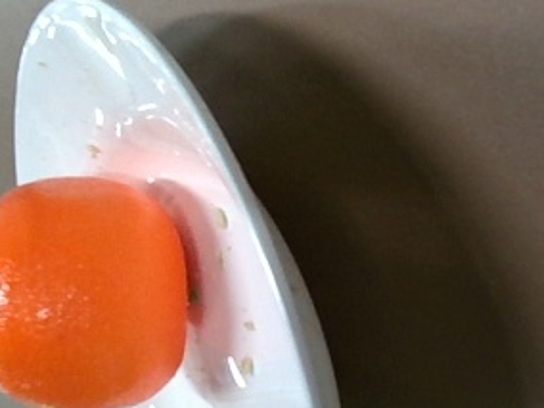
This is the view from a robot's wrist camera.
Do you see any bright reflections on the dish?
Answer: Yes, small shiny highlights.
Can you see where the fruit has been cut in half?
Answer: No, the visible skin looks uncut.
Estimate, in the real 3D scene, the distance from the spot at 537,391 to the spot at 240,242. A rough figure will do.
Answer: ~9 cm
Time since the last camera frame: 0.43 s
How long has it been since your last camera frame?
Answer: 0.43 s
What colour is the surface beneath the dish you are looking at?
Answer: The surface is brown.
